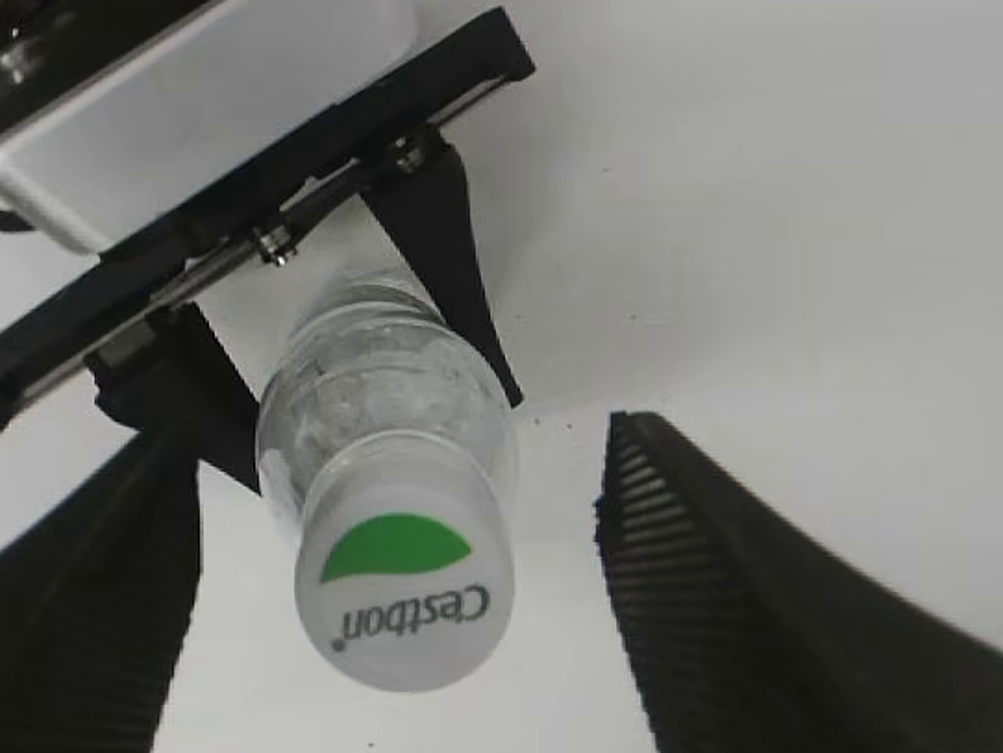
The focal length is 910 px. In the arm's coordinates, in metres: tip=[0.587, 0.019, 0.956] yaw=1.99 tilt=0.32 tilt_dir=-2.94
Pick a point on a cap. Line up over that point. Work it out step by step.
Cap: at (402, 604)
Spot straight below the gripper: (396, 450)
Gap right in the image ≈ 0.000 m
Gap up in the image ≈ -0.021 m
Image right, in the arm's axes = (cos(yaw), sin(yaw)) = (cos(1.99), sin(1.99)) = (-0.407, 0.913)
Image up, in the arm's axes = (-sin(yaw), cos(yaw)) = (-0.913, -0.407)
Move = gap right × image right + gap up × image up = 0.000 × (-0.407, 0.913) + (-0.021) × (-0.913, -0.407) = (0.019, 0.009) m
New position = tip + move = (0.587, 0.019) + (0.019, 0.009) = (0.606, 0.028) m
Distance to move = √(0.019² + 0.009²) = 0.021 m
Already lined up (within 0.02 m)? 0.021 ≥ 0.02, so no
